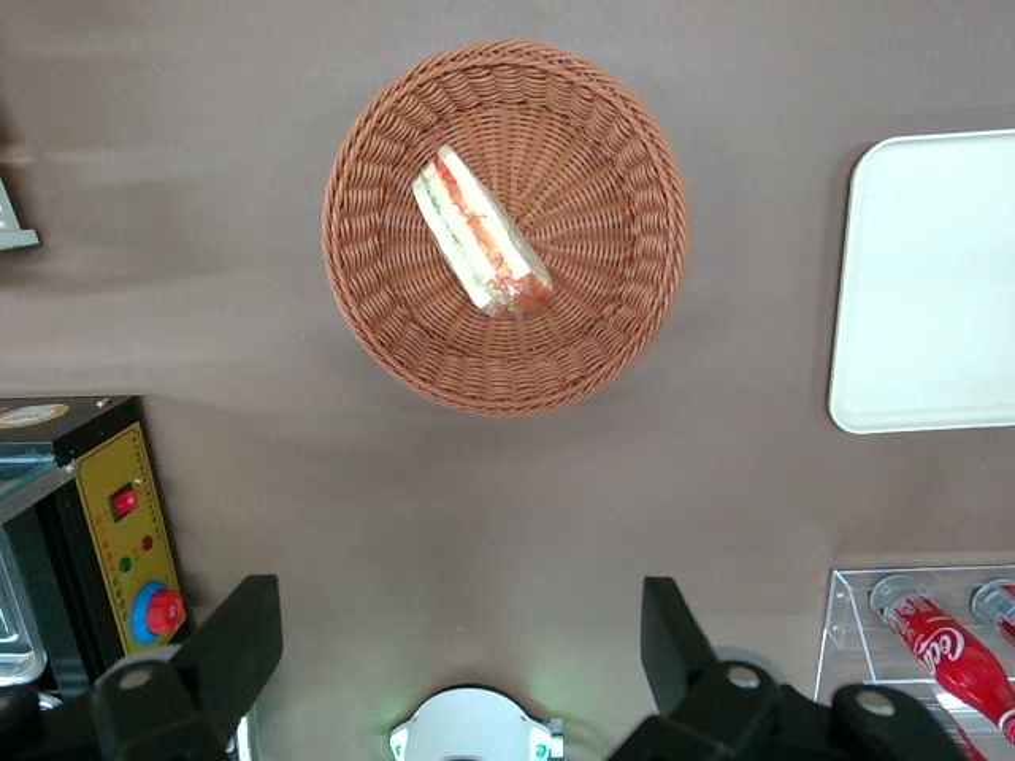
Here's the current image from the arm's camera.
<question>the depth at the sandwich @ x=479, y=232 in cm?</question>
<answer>about 44.5 cm</answer>
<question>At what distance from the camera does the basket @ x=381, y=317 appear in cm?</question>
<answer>about 53.2 cm</answer>
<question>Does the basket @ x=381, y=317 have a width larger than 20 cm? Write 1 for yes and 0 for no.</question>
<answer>1</answer>
